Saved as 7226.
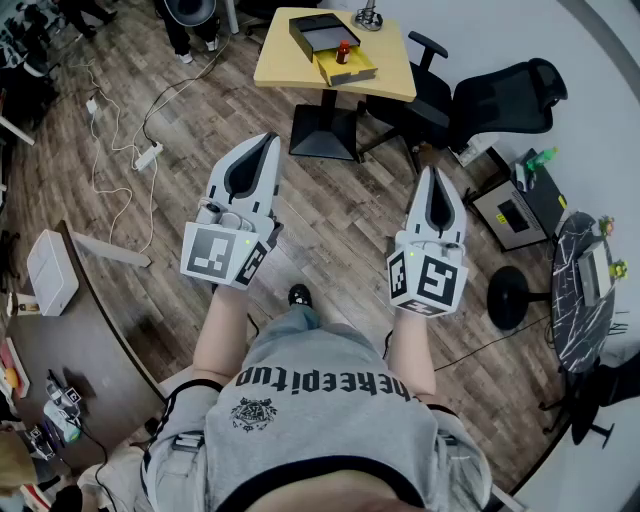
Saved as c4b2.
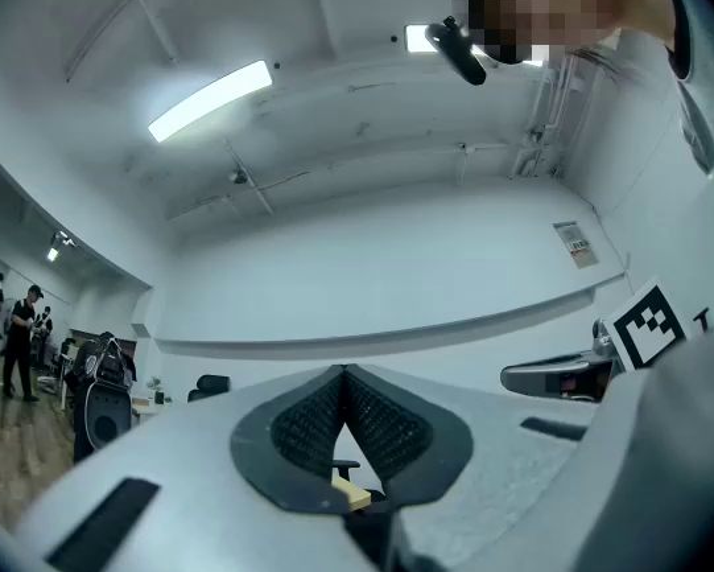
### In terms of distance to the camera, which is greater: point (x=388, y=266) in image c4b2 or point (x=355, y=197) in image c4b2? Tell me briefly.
Probably point (x=355, y=197) in image c4b2.

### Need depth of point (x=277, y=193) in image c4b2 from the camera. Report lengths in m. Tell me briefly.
2.07 m or so.

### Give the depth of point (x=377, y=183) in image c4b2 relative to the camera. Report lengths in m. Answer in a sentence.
Its depth is about 2.11 m.

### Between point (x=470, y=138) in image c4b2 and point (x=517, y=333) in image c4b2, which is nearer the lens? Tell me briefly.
Going with point (x=517, y=333) in image c4b2.

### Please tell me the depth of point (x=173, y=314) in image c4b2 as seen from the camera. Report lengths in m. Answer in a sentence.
The depth is 1.89 m.

